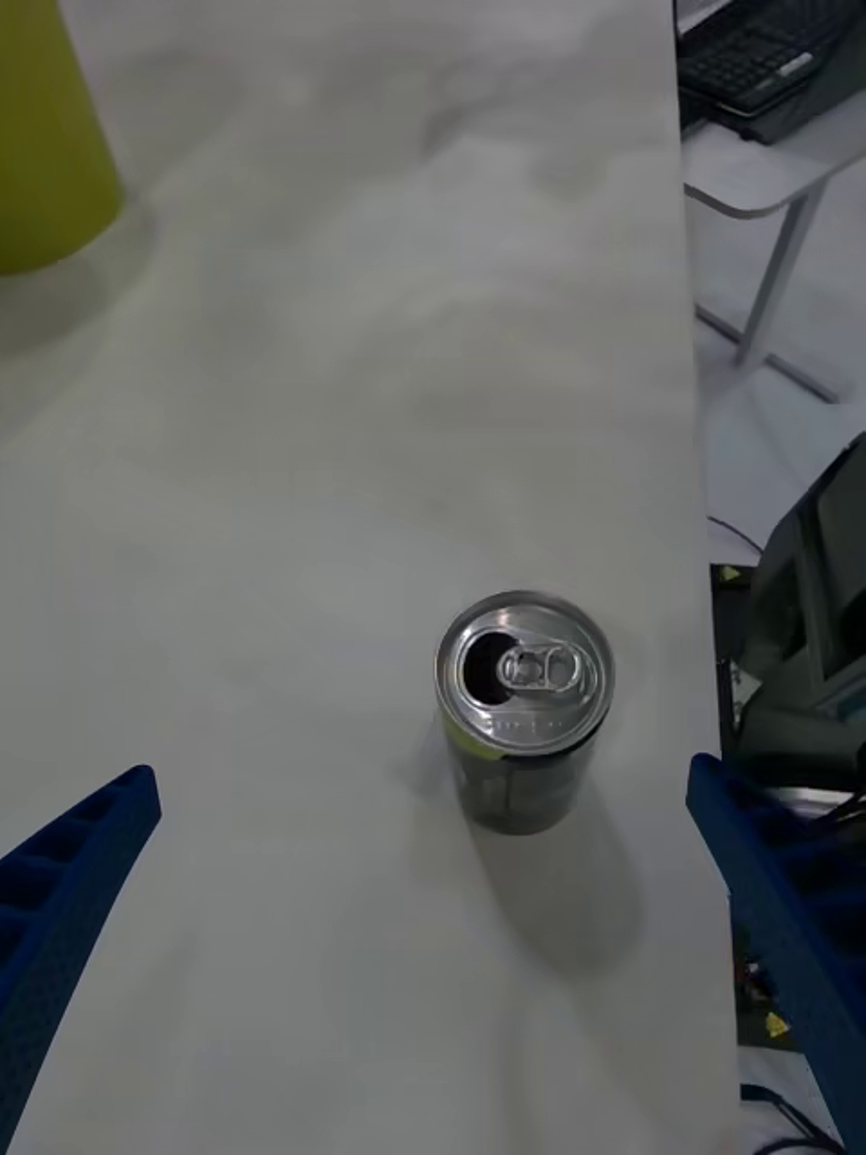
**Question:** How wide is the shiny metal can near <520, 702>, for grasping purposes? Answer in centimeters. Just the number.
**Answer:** 5

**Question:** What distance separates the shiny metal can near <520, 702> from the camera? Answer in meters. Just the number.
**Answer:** 0.20

